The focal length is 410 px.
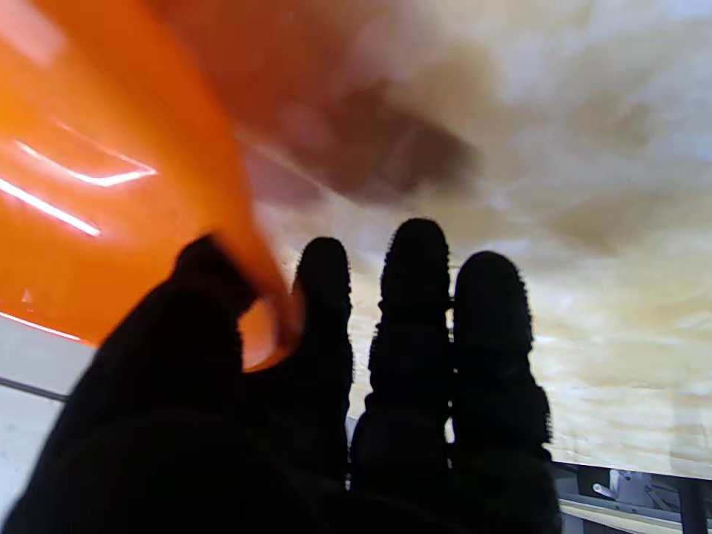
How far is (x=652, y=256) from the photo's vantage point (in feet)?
0.425

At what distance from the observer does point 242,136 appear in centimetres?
12.0

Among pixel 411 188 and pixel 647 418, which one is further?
pixel 647 418

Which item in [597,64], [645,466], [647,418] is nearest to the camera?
[597,64]

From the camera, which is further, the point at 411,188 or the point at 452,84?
the point at 411,188

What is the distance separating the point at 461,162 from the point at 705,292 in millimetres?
96

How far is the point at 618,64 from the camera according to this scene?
3.22 inches

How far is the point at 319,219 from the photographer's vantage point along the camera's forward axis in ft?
0.493

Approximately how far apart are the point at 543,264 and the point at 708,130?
6.2 cm

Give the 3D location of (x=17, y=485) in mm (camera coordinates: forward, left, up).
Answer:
(397, 367, -237)

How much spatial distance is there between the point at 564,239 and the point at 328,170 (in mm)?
76

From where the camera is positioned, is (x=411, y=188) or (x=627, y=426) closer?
(x=411, y=188)

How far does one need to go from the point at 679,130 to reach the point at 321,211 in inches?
3.85

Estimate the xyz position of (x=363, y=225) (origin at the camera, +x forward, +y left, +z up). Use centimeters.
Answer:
(14.8, -0.2, 1.5)

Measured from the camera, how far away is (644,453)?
13.83 inches

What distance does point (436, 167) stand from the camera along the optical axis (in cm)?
11.5

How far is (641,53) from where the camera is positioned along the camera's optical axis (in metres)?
0.079

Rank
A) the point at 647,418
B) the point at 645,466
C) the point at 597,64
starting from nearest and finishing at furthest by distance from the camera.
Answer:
the point at 597,64 → the point at 647,418 → the point at 645,466

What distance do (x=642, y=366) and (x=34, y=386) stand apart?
0.559m

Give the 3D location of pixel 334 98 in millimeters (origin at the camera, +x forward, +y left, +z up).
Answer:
(102, 6, 42)

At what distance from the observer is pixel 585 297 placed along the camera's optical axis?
0.157 metres

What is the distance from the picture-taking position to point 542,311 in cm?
17.6

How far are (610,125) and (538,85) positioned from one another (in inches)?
0.75
